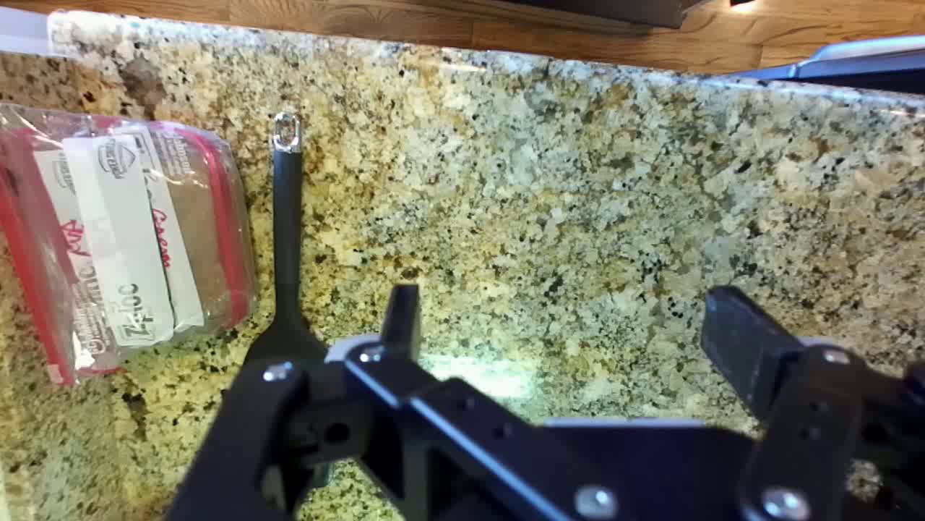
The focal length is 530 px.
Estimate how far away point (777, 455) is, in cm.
7.8
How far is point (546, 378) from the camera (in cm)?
48.6
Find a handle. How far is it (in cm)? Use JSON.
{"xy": [287, 147], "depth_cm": 42.8}
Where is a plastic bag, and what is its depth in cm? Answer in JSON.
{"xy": [123, 214], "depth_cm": 37.1}
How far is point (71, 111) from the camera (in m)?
0.42
